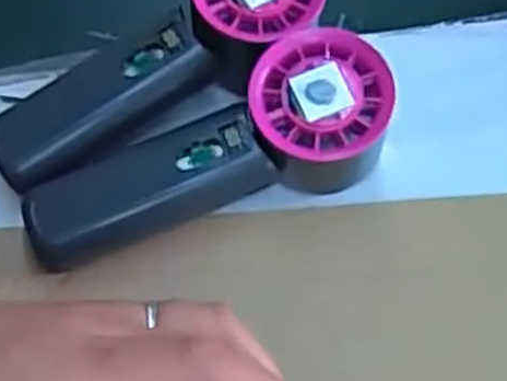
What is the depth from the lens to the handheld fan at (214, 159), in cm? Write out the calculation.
Edge pixels: (33, 255), (394, 74)
Physical size parallel to the image plane ~ 16.6 cm
Apparent size = sqrt((394 - 33)**2 + (255 - 74)**2) = 404 px
Focal length ~ 880 px
Distance from the camera = focal length * physical size / apparent size = 880 * 16.6 / 404 = 36.2 cm
